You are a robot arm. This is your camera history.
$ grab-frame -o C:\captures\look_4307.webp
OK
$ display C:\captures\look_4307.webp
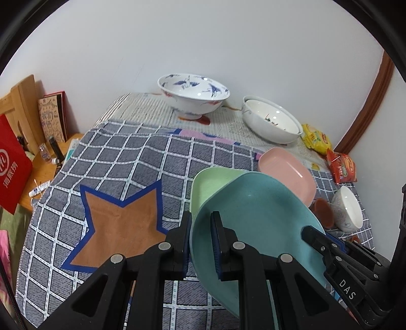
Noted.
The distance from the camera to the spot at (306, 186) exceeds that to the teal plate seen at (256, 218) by 14.2 cm.
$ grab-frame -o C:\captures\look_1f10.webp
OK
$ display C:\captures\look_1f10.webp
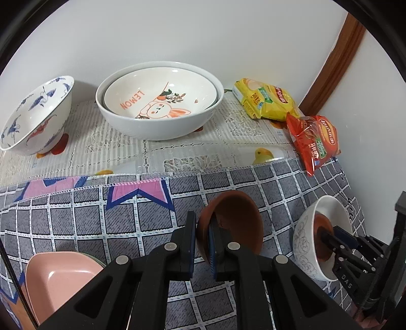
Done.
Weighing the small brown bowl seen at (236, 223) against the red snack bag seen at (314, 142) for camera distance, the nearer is the small brown bowl.
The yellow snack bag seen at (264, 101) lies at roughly 26.1 cm from the camera.
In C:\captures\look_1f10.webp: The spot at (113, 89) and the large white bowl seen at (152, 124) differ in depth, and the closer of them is the large white bowl seen at (152, 124).
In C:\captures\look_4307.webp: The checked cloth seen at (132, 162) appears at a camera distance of 22.9 cm.
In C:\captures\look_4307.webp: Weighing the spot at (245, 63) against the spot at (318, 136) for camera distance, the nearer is the spot at (245, 63).
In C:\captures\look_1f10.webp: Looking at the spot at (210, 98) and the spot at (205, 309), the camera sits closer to the spot at (205, 309).
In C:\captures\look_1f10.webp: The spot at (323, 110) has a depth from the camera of 40.9 cm.
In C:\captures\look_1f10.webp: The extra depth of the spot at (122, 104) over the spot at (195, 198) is 3.3 cm.
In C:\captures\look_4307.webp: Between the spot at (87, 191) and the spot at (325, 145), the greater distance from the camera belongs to the spot at (325, 145).
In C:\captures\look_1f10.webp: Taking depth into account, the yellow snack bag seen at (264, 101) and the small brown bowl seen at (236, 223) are 24.6 cm apart.
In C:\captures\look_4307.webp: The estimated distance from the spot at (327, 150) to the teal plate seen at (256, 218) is 50.7 cm.
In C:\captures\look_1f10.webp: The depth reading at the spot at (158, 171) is 19.2 cm.
